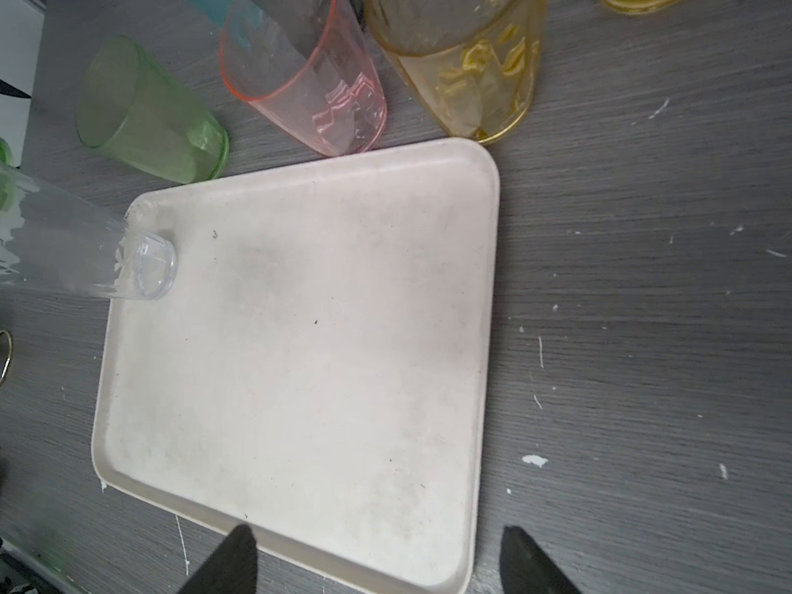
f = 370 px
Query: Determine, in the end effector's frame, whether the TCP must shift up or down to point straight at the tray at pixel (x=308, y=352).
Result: down
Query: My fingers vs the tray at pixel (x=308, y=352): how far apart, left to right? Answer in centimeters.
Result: 6.0 centimeters left
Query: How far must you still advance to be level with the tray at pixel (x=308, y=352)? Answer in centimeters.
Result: 18.1 centimeters
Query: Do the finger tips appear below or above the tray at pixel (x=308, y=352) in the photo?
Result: below
